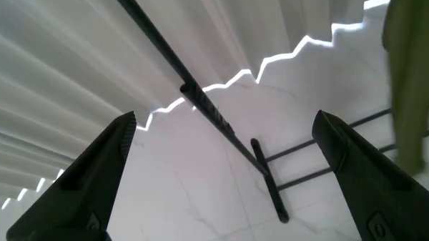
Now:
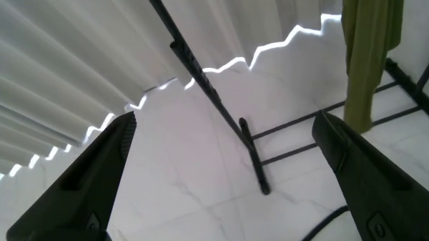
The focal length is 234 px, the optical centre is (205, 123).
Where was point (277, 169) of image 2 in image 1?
[294, 194]
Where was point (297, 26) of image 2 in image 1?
[306, 36]
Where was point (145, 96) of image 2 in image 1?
[151, 117]
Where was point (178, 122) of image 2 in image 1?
[186, 143]
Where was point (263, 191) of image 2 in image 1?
[281, 219]
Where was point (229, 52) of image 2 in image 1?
[234, 64]
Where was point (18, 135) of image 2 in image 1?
[23, 162]
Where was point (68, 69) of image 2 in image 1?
[70, 96]
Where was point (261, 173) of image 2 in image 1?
[278, 199]
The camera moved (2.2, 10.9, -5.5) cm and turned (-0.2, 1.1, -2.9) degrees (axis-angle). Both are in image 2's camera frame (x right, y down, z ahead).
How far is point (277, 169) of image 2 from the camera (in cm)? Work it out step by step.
Match in image 1: (294, 194)
Lens distortion: small
Without the rotation = (294, 194) rotated by (0.2, -1.1, 2.9) degrees = (285, 197)
Parallax in y = 197 − 169 = 28 px
Pixels from centre = 197 − 123 = 74 px
Depth = (focal length × move down − pixels from centre × move ahead) ÷ parallax = (234 × 10.9 − 74 × (-5.5)) ÷ 28 = (2550.6 − (-407)) ÷ 28 = 2957.6 ÷ 28 = 105.6 cm
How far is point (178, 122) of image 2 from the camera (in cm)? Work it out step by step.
Match in image 1: (186, 143)
Lens distortion: small
Without the rotation = (186, 143) rotated by (0.2, -1.1, 2.9) degrees = (181, 141)
Parallax in y = 141 − 122 = 19 px
Pixels from centre = 141 − 123 = 18 px
Depth = (focal length × move down − pixels from centre × move ahead) ÷ parallax = (234 × 10.9 − 18 × (-5.5)) ÷ 19 = (2550.6 − (-99)) ÷ 19 = 2649.6 ÷ 19 = 139.5 cm
